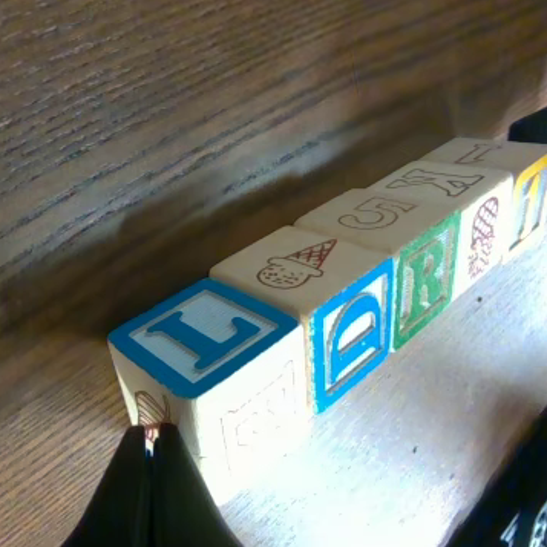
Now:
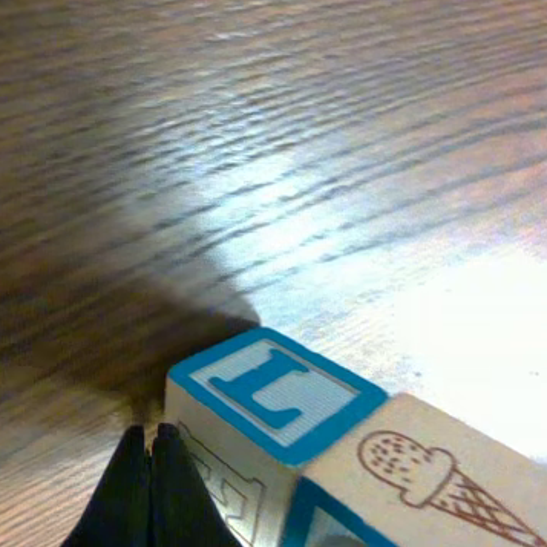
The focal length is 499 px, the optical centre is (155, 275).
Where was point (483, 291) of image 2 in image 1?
hidden
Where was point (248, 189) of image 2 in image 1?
[109, 172]
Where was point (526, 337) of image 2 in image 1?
hidden
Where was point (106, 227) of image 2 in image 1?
out of view
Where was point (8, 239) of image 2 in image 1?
out of view
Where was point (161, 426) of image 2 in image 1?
on the gripper
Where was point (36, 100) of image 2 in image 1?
out of view
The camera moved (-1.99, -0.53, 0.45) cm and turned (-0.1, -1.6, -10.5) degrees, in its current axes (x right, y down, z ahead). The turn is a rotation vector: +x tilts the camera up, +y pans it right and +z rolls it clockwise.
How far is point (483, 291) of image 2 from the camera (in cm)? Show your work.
In image 1: hidden, so can't triangulate
Depth by eye ~ 16.2 cm
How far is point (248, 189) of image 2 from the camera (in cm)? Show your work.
In image 1: (109, 172)
Lens distortion: small
Without the rotation = (109, 172) rotated by (0.1, 1.6, 10.5) degrees = (143, 166)
Parallax in x = 143 - 248 = -105 px
Pixels from centre = 143 - 155 = -12 px
Depth = (focal length * move right - pixels from centre * move ahead) / parallax = (499 * (-1.99) - (-12) * 0.45) / (-105) = (-993.01 - (-5.4)) / (-105) = -987.61 / (-105) = 9.4 cm
